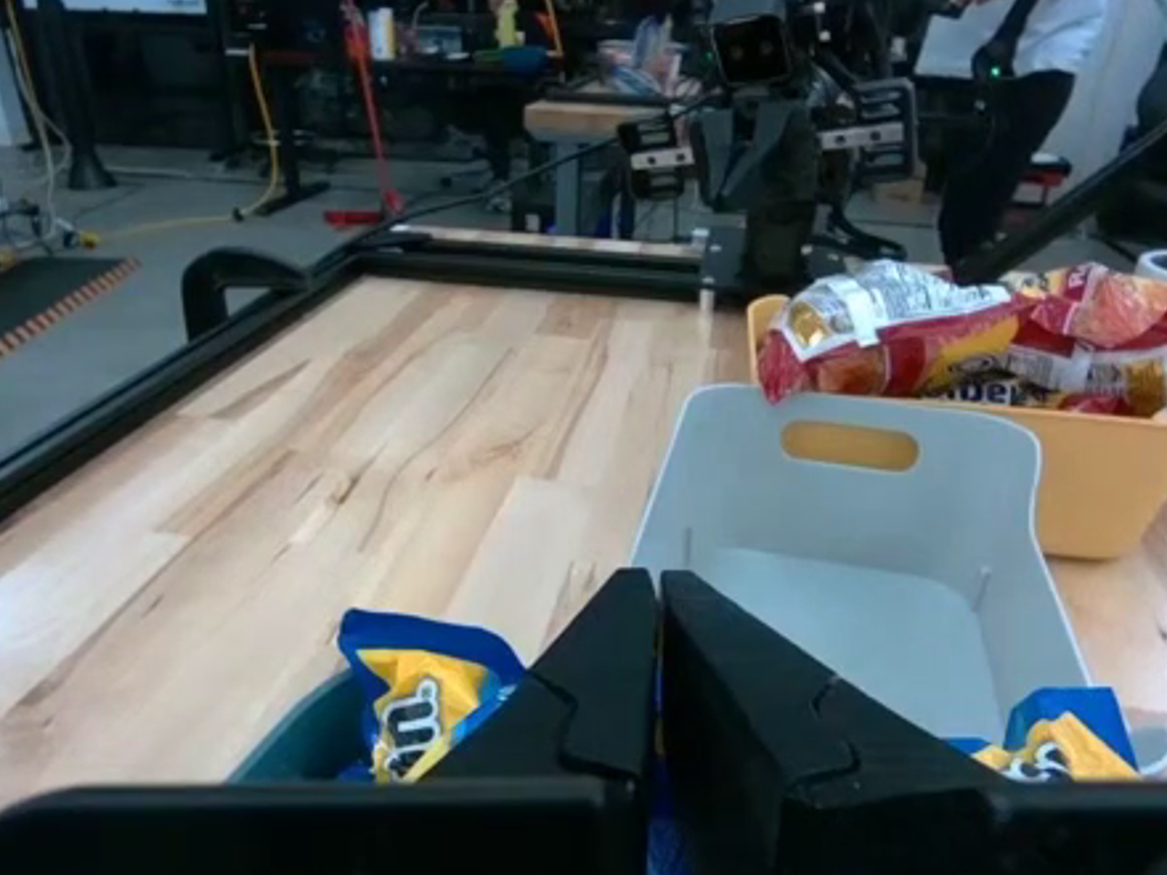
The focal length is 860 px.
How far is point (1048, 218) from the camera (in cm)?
67.2
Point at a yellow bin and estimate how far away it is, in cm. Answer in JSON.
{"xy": [1117, 457], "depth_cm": 37.5}
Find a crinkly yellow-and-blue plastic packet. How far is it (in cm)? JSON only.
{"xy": [441, 669], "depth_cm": 19.9}
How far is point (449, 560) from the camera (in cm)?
40.8
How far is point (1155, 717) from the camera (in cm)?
32.7
